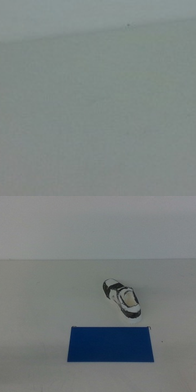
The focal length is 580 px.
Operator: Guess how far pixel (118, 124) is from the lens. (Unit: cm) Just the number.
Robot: 47
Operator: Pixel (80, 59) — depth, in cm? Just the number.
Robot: 60
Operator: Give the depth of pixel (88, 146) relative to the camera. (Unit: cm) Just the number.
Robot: 45
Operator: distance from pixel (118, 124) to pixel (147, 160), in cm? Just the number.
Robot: 6
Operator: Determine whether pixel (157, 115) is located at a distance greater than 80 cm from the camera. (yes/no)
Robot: no
